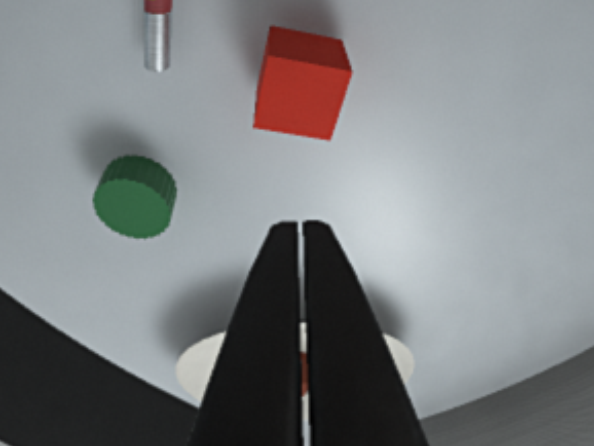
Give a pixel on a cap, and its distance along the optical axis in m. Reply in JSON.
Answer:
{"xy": [136, 198], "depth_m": 0.191}

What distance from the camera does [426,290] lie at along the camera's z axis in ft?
0.916

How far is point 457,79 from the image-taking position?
173 millimetres

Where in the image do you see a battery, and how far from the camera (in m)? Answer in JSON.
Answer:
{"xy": [157, 11], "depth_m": 0.139}

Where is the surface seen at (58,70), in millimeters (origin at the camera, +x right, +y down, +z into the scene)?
(-102, -60, 164)

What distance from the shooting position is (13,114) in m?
0.177

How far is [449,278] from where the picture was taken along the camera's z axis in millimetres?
272

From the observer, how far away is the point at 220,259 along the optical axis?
248 millimetres

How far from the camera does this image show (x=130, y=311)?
0.942 feet

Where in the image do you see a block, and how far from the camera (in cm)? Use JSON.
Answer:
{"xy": [301, 83], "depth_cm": 14.3}

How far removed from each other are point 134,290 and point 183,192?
0.311 feet

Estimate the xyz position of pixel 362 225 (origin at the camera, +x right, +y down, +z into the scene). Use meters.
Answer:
(0.034, 0.001, 0.232)

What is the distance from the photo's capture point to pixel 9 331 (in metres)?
1.747

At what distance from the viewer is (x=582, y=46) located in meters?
0.162
